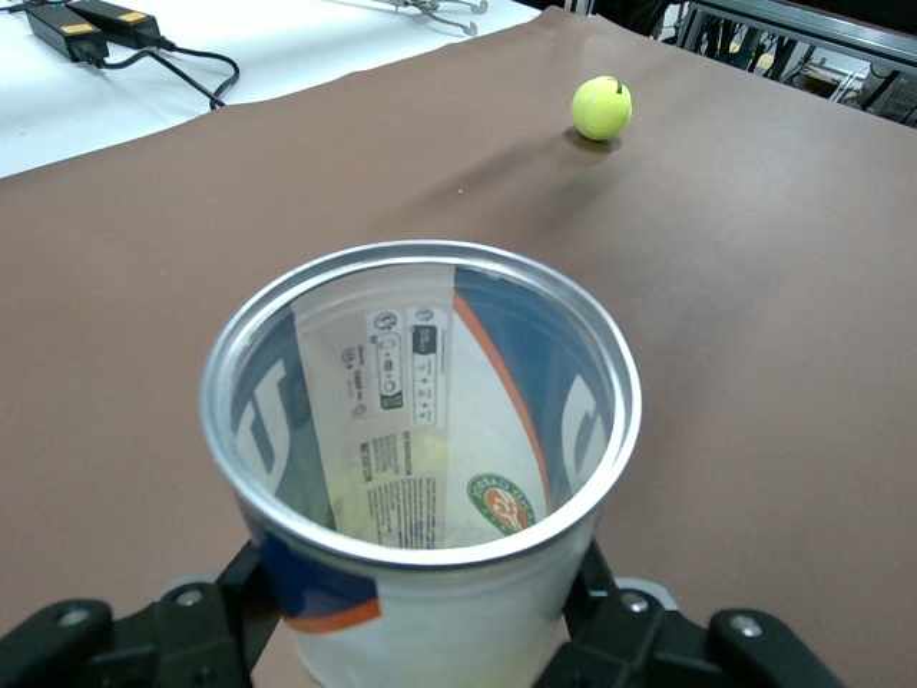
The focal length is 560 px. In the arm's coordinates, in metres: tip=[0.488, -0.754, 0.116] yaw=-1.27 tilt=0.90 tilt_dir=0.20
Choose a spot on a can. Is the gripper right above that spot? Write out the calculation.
Can: pixel (421, 404)
Where the gripper would land: (408, 676)
Offset right in the image ≈ -0.006 m (measured parallel to the ground, though from here the point appears right of the landing spot)
Offset up in the image ≈ 0.024 m
Image right, in the arm's axes = (cos(yaw), sin(yaw)) = (cos(-1.27), sin(-1.27)) = (0.296, -0.955)
Image up, in the arm's axes = (-sin(yaw), cos(yaw)) = (0.955, 0.296)
Move = offset right × image right + offset up × image up = -0.006 × (0.296, -0.955) + 0.024 × (0.955, 0.296) = (0.021, 0.013) m
Goal = tip + move = (0.488, -0.754) + (0.021, 0.013) = (0.509, -0.741) m
Distance to move = √(0.021² + 0.013²) = 0.025 m
Lined up (within 0.02 m)? 0.025 ≥ 0.02, so no
